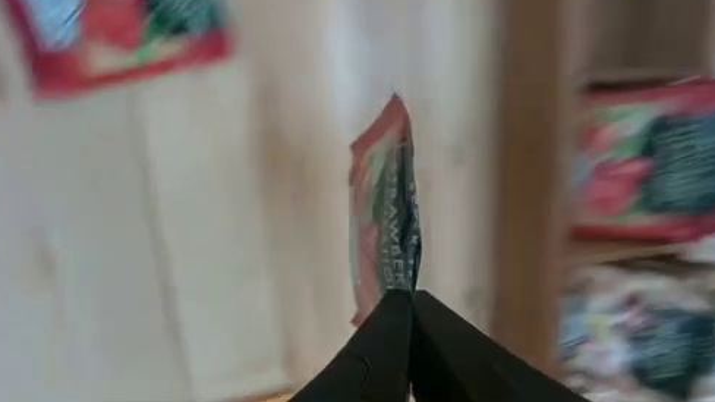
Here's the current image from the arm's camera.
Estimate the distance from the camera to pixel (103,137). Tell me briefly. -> Approximately 190 mm.
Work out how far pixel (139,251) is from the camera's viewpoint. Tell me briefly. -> Close to 201 mm.
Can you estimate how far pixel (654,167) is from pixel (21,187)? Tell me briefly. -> Around 255 mm.
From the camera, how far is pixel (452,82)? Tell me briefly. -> Depth: 222 mm.
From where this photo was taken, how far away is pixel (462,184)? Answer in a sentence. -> Pixel (462,184) sits about 234 mm away.
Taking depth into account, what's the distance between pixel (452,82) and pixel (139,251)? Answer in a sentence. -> I get 157 mm.
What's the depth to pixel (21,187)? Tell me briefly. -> About 185 mm from the camera.
